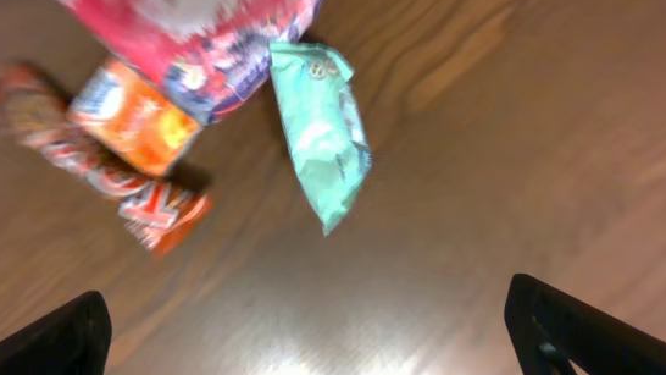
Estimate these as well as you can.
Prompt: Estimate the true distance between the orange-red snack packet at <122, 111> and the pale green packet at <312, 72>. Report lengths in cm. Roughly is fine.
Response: 14 centimetres

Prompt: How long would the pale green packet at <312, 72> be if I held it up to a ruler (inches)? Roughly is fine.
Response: 5 inches

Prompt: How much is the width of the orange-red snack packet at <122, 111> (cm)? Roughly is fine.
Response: 5 centimetres

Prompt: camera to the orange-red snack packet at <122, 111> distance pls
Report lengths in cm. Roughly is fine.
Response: 28 centimetres

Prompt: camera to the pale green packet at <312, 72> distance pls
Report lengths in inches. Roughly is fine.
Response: 11 inches

